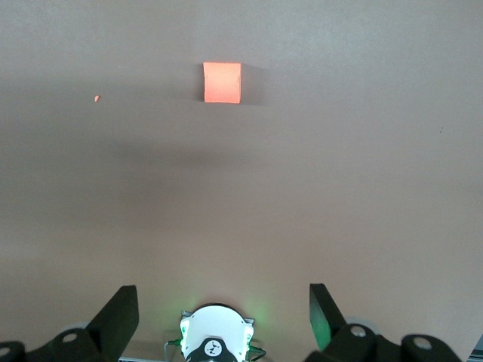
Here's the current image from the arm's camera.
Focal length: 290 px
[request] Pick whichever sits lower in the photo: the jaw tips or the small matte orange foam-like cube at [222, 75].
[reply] The jaw tips
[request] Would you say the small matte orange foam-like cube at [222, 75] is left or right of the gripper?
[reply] Left
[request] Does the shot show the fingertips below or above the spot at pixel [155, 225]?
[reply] Below
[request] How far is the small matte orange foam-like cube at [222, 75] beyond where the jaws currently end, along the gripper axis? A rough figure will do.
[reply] 33 centimeters
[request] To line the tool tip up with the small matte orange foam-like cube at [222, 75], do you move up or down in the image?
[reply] Up
